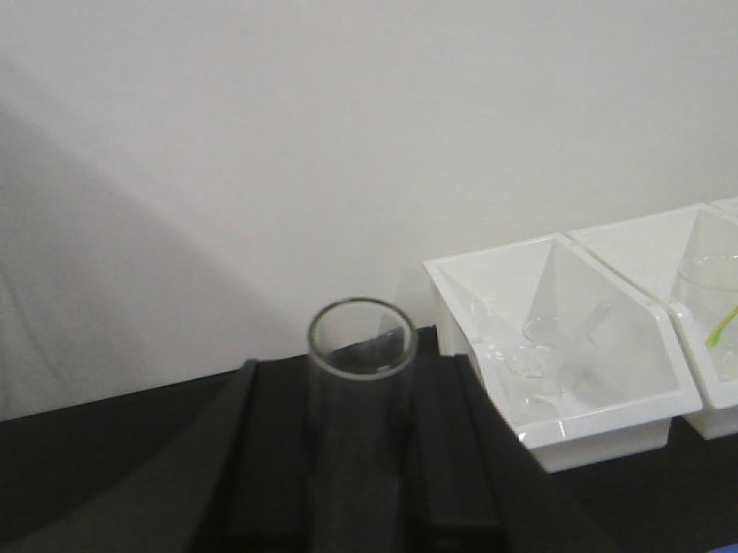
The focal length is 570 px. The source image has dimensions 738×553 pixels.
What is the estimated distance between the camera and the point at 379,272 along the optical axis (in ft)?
2.236

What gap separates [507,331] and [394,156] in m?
0.230

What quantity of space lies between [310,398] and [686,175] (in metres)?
0.717

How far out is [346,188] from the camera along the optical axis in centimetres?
64.0

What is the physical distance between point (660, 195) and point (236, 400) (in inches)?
27.95

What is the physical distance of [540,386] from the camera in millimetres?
546

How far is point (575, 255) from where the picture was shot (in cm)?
58.1

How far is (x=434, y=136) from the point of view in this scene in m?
0.630

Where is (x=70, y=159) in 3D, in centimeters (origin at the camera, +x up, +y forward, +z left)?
(10.2, 59.6, 30.3)

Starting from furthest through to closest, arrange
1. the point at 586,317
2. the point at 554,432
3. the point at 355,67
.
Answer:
the point at 355,67, the point at 586,317, the point at 554,432

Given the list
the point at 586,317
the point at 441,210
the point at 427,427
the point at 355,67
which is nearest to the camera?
the point at 427,427

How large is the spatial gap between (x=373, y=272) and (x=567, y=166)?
257 mm

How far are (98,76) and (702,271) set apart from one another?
0.654m

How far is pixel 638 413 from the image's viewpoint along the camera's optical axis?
43.4 cm

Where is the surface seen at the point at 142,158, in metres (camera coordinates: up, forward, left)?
(0.104, 0.604, 0.231)

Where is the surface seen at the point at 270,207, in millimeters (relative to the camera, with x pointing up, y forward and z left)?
(55, 638, 101)

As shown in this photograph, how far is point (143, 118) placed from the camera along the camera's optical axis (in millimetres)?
590

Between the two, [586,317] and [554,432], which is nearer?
[554,432]

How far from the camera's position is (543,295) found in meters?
0.628

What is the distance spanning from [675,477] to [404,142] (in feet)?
1.312

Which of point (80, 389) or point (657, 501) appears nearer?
point (657, 501)

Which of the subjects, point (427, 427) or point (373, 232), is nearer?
point (427, 427)

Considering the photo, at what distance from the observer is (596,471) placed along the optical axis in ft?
1.529
